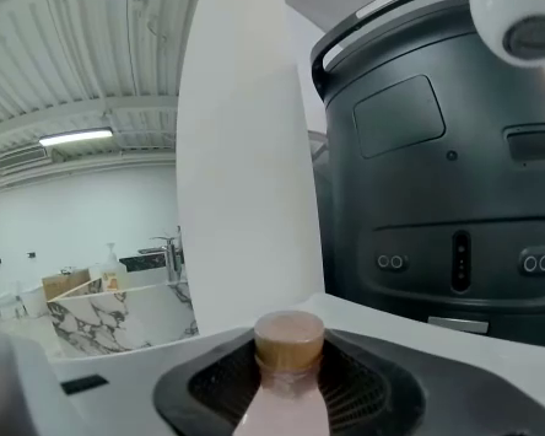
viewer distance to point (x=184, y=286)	496 mm
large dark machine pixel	(x=453, y=179)
